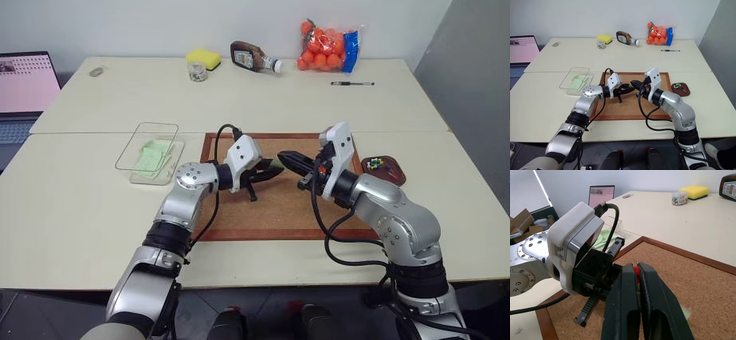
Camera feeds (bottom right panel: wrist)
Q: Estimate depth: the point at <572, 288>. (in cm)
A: 16.2
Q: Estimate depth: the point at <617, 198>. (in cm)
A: 81.5
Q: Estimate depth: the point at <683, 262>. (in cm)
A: 26.5
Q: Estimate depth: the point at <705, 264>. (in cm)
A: 24.8
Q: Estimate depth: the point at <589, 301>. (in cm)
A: 15.7
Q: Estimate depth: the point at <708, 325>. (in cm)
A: 16.9
